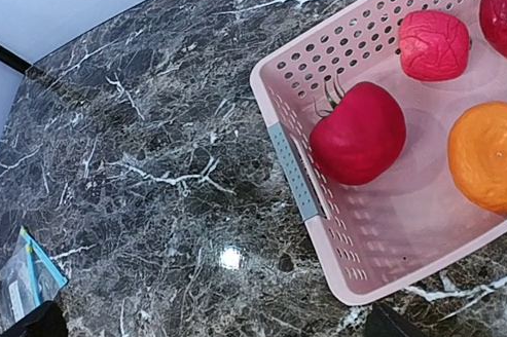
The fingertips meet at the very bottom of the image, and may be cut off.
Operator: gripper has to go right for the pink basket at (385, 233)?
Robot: Yes.
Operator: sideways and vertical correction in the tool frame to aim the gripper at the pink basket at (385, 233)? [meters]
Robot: You'd move 0.137 meters to the right and 0.085 meters down.
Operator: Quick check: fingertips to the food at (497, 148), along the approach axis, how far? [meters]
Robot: Around 0.105 meters to go.
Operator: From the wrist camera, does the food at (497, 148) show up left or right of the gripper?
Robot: I'd say right.
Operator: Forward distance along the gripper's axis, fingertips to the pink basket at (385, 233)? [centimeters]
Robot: 14.1 centimeters.
